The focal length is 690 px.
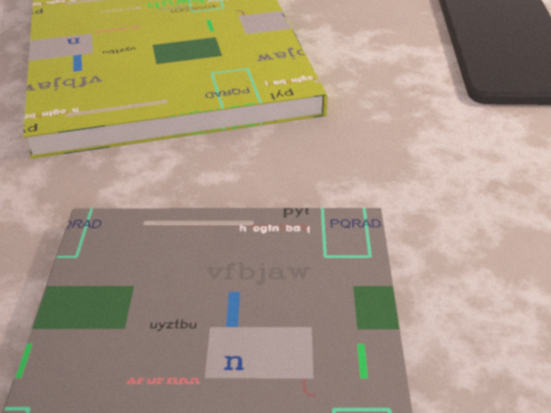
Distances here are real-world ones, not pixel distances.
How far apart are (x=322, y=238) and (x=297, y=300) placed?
0.039 meters

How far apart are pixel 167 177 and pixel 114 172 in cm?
2.9

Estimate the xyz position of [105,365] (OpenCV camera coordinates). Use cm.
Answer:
(-6.6, 6.2, 26.8)

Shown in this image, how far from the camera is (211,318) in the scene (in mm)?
284

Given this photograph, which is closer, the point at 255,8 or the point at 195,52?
the point at 195,52

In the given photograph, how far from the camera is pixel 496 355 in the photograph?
28.1 cm

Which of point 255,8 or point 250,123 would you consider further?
point 255,8

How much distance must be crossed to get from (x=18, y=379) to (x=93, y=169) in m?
0.140

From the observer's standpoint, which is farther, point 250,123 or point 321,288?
point 250,123

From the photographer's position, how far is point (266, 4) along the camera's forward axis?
0.484 meters

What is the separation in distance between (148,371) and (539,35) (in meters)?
0.348

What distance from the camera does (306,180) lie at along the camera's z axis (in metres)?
0.365

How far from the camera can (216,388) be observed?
0.850 feet

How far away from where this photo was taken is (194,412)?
0.252m

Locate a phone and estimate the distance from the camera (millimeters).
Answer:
[506,44], 452 millimeters

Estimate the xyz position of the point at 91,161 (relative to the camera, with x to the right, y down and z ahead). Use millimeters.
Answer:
(-101, -25, 380)

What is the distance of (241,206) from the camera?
1.148 feet

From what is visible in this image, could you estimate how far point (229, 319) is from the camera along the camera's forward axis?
0.284 m
